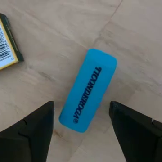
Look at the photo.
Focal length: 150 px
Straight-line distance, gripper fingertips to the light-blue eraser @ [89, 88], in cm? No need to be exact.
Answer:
Around 2 cm, I'd say.
